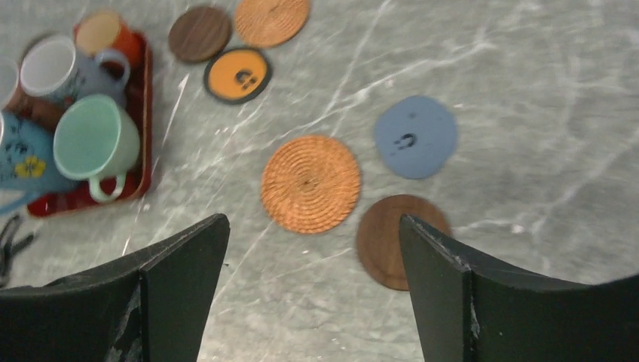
Before I do anything, I need to know how wide the woven coaster located at (311,181) is. Use inches. Roughly is fine. Answer: 4 in, roughly.
In the real world, how wide is the blue coaster located at (416,127) (inches)? Roughly is fine. Answer: Best guess: 3 in.
